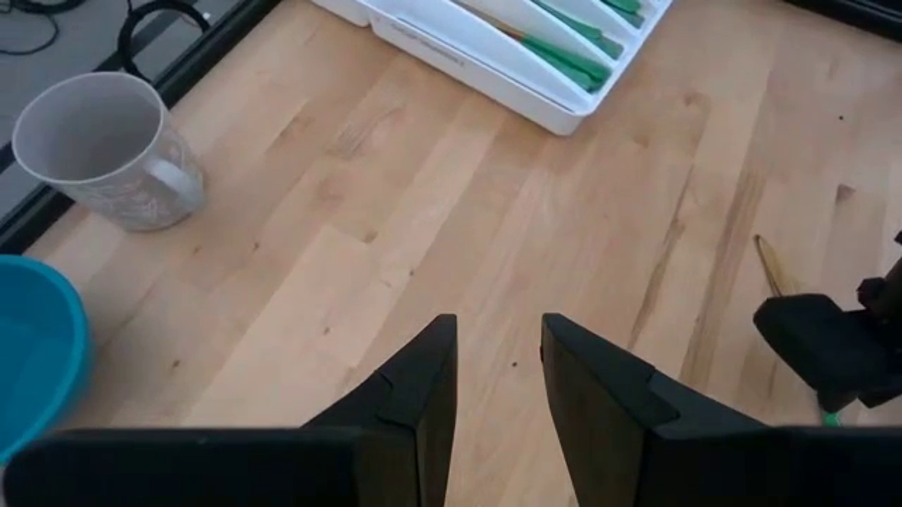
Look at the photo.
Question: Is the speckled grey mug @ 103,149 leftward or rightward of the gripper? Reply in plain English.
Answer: With the gripper as reference, the speckled grey mug @ 103,149 sits to the left.

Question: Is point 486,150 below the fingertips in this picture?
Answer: No.

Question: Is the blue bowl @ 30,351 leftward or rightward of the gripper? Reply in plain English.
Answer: With the gripper as reference, the blue bowl @ 30,351 sits to the left.

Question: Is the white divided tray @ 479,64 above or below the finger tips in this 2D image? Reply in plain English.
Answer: The white divided tray @ 479,64 appears above the finger tips in the 2D image.

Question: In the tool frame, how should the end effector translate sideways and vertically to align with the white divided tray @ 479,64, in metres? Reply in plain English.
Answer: To line the gripper up with the white divided tray @ 479,64 in its own frame, it should move 0.013 metres to the right and 0.082 metres up.

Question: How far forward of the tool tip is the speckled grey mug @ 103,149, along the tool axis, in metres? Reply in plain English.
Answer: The approach-axis offset between the TCP and the speckled grey mug @ 103,149 is 0.297 metres.

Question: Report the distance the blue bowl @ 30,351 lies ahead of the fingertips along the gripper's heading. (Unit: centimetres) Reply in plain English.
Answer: To be level with the blue bowl @ 30,351, the gripper must still advance 20.1 centimetres.

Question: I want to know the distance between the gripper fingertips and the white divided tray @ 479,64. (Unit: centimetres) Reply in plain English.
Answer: From the end effector fingertips to the white divided tray @ 479,64 it is 39.3 centimetres.

